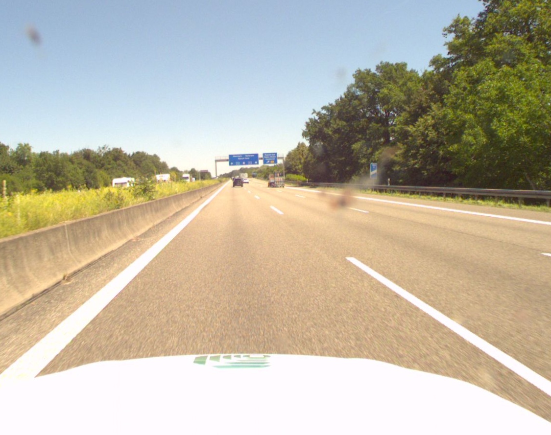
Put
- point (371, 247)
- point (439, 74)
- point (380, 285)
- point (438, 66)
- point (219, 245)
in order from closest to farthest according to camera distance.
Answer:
point (380, 285), point (371, 247), point (219, 245), point (439, 74), point (438, 66)

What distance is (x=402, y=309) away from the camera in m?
5.72

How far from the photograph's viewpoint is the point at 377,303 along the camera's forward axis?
19.6 feet

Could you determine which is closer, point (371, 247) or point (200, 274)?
point (200, 274)

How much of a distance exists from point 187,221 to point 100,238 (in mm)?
7624

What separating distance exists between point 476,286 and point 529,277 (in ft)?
3.63

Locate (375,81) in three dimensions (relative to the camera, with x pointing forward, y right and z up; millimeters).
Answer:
(67985, 13843, 19167)

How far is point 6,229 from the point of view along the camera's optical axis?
6143 millimetres

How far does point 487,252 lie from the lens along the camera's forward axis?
9852mm

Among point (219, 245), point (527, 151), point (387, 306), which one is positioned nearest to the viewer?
point (387, 306)

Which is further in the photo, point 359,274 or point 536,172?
point 536,172

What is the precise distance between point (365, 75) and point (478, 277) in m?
67.6

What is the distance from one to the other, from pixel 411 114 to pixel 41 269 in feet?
177

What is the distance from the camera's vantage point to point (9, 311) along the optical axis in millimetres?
5279

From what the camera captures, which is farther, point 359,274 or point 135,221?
point 135,221

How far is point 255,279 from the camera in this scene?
7.35 metres

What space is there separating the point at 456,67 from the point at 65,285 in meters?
58.9

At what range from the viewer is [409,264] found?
8632 millimetres

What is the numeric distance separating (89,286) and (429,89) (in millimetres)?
52971

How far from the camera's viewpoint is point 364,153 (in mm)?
64406

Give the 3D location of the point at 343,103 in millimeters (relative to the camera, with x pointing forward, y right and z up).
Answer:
(72774, 9921, 17382)

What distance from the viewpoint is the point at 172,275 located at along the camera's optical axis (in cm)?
765

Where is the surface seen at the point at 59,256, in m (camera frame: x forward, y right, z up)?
(7.37, -3.49, -0.61)
